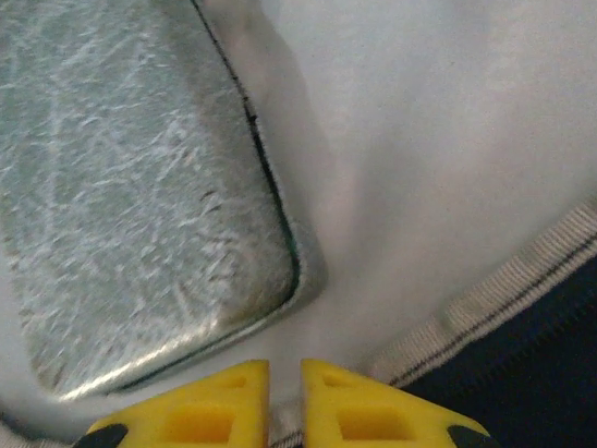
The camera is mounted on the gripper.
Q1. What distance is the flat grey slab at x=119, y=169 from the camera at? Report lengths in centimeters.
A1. 10.2 cm

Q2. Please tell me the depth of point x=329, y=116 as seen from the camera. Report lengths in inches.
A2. 4.8 in

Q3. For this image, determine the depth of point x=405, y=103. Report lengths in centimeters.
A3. 11.5 cm

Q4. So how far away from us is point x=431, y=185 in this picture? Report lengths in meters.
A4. 0.111 m

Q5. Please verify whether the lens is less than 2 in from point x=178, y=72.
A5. No

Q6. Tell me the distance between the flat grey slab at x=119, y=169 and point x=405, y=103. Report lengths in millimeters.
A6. 76 mm

